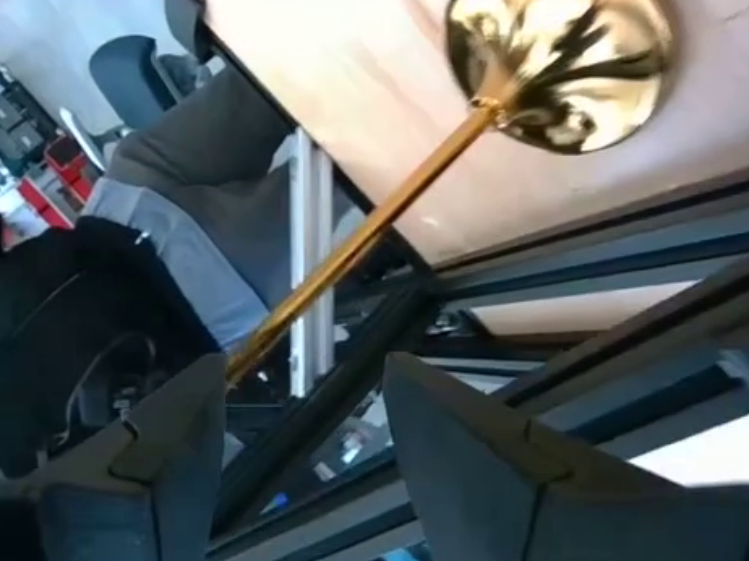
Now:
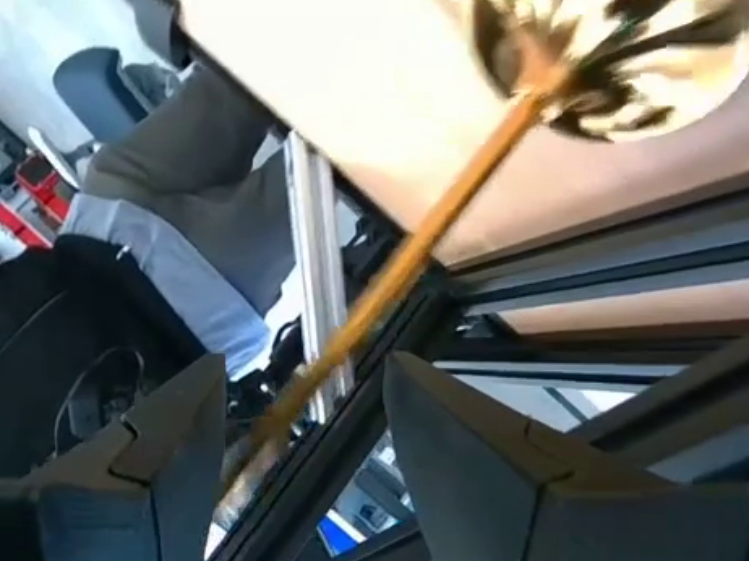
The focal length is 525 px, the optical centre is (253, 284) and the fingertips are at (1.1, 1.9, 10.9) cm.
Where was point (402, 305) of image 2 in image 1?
[386, 298]
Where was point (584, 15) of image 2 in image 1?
[537, 40]
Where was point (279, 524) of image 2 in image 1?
[251, 479]
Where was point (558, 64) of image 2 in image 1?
[512, 79]
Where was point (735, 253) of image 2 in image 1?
[659, 260]
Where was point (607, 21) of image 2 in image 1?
[552, 52]
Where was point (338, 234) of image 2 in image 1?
[332, 227]
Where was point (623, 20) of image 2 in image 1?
[564, 53]
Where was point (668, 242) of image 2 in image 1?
[602, 247]
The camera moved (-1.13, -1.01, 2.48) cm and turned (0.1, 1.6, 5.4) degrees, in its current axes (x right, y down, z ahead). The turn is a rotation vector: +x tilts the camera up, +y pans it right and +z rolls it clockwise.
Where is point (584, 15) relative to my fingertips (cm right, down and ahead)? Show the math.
Match in image 1: (537, 40)
Lens distortion: small
With the camera's turn undone = (537, 40) rotated by (-0.1, -1.6, -5.4) degrees = (494, 20)
Shift in x = 494 - 584 = -90 px
Pixels from centre = 494 - 253 = 241 px
Depth = (focal length · move right - pixels from centre · move ahead) / shift = (525 · (-1.13) - 241 · 2.48) / (-90) = (-593.25 - 597.68) / (-90) = -1190.93 / (-90) = 13.2 cm
Right of the camera ≈ 8.4 cm
Down from the camera ≈ -6.9 cm
From the fingertips = (right, down, depth) - fingertips = (8.4, -6.9, 13.2) - (1.1, 1.9, 10.9) = (7.3, -8.8, 2.3) cm
Would closing now pinch that exact spot? no
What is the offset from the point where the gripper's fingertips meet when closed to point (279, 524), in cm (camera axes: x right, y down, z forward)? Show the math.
Match in image 1: (251, 479)
Lens distortion: small
With the camera's turn undone = (251, 479) rotated by (-0.1, -1.6, -5.4) degrees = (255, 480)
Shift in y = 480 - 524 = -44 px
Pixels from centre = 480 - 284 = 196 px
Depth = (focal length · move down - pixels from centre · move ahead) / shift = (525 · (-1.01) - 196 · 2.48) / (-44) = (-530.25 - 486.08) / (-44) = -1016.33 / (-44) = 23.1 cm
Right of the camera = (x - centre x) · depth / focal length = (279 - 253) · 23.1 / 525 = 1.1 cm
Down from the camera = (y - centre y) · depth / focal length = (524 - 284) · 23.1 / 525 = 10.6 cm
From the fingertips = (right, down, depth) - fingertips = (1.1, 10.6, 23.1) - (1.1, 1.9, 10.9) = (0.0, 8.7, 12.2) cm
Would closing now pinch that exact spot? no
